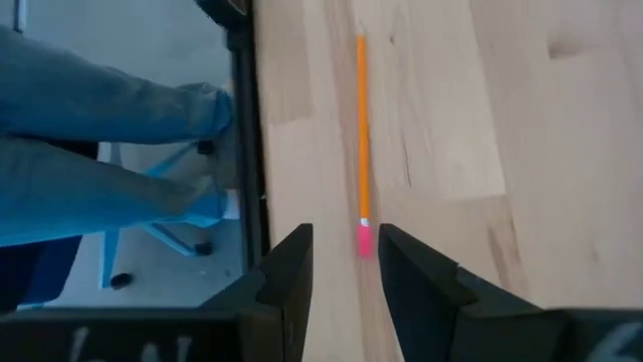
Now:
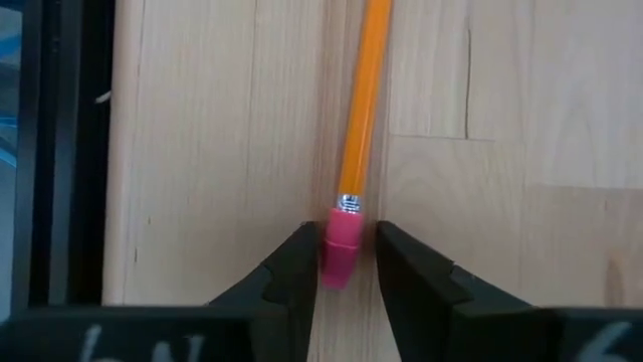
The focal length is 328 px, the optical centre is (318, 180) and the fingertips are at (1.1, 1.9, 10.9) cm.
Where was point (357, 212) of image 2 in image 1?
[368, 225]
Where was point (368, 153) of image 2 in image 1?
[369, 198]
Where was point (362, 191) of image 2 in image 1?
[369, 215]
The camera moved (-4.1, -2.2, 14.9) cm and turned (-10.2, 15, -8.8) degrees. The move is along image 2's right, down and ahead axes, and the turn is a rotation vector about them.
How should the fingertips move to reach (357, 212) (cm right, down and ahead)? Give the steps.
In image 1: (368, 225)
Lens distortion: small
With the camera's turn undone = (368, 225) rotated by (10.2, -15, 8.8) degrees = (279, 167)
Disparity in x = 279 - 357 = -78 px
Pixels from centre = 279 - 318 = -39 px
Depth = (focal length · move right - pixels from centre · move ahead) / disparity = (328 · (-4.1) - (-39) · 14.9) / (-78) = (-1344.8 - (-581.1)) / (-78) = -763.7 / (-78) = 9.8 cm
Right of the camera = (x - centre x) · depth / focal length = (357 - 318) · 9.8 / 328 = 1.2 cm
Down from the camera = (y - centre y) · depth / focal length = (212 - 180) · 9.8 / 328 = 1.0 cm
From the fingertips = (right, down, depth) - fingertips = (1.2, 1.0, 9.8) - (1.1, 1.9, 10.9) = (0.1, -0.9, -1.1) cm
Between the fingers? maybe
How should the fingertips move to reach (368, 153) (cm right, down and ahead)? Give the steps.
In image 1: (369, 198)
Lens distortion: small
With the camera's turn undone = (369, 198) rotated by (10.2, -15, 8.8) degrees = (284, 140)
Disparity in x = 284 - 368 = -84 px
Pixels from centre = 284 - 318 = -34 px
Depth = (focal length · move right - pixels from centre · move ahead) / disparity = (328 · (-4.1) - (-34) · 14.9) / (-84) = (-1344.8 - (-506.6)) / (-84) = -838.2 / (-84) = 10.0 cm
Right of the camera = (x - centre x) · depth / focal length = (368 - 318) · 10.0 / 328 = 1.5 cm
Down from the camera = (y - centre y) · depth / focal length = (153 - 180) · 10.0 / 328 = -0.8 cm
From the fingertips = (right, down, depth) - fingertips = (1.5, -0.8, 10.0) - (1.1, 1.9, 10.9) = (0.4, -2.7, -0.9) cm
Between the fingers? no
